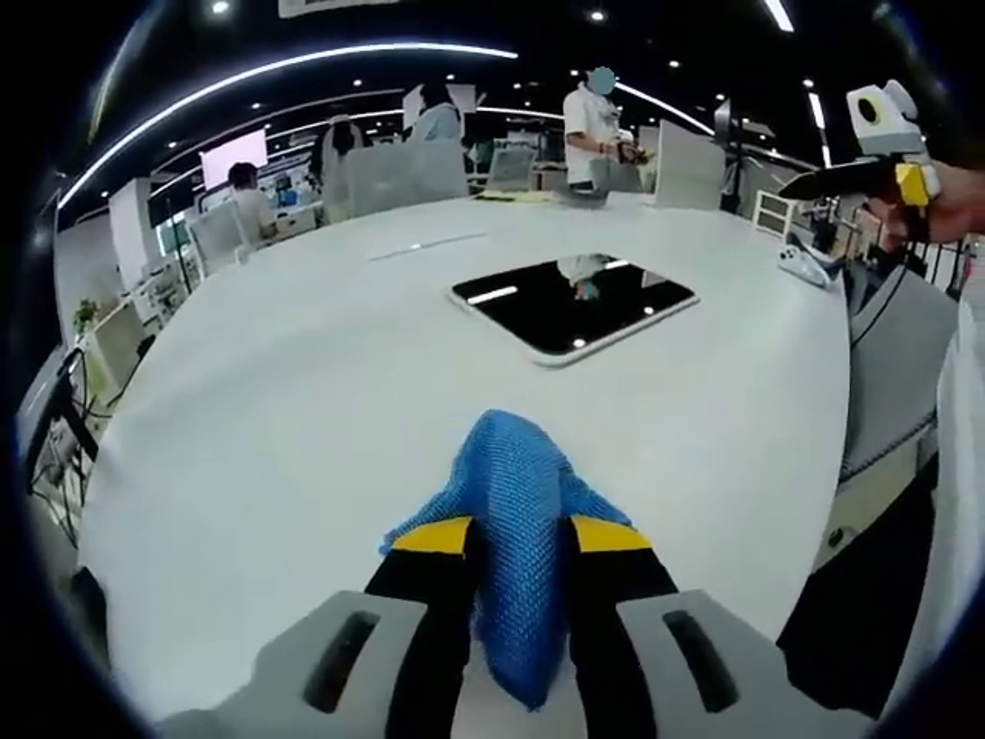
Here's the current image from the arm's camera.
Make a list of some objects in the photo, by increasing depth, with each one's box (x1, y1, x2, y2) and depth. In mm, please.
- black tablet: [452, 254, 697, 365], 274 mm
- gray office chair: [345, 140, 469, 217], 948 mm
- gray office chair: [589, 159, 643, 194], 1448 mm
- gray office chair: [486, 146, 537, 191], 2397 mm

